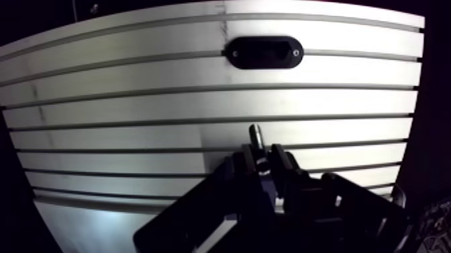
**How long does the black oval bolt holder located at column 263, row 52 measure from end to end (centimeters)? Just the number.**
11.3

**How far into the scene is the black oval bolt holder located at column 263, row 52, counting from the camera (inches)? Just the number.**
12.8

